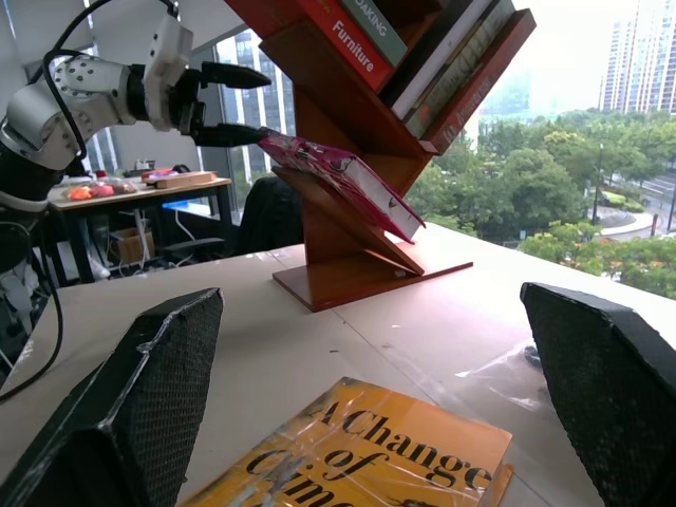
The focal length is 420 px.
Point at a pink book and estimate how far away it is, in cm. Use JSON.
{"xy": [341, 177], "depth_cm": 47.6}
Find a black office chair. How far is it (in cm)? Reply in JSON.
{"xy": [263, 217], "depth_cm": 103.6}
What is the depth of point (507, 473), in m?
0.29
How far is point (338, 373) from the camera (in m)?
0.42
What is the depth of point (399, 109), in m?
0.53
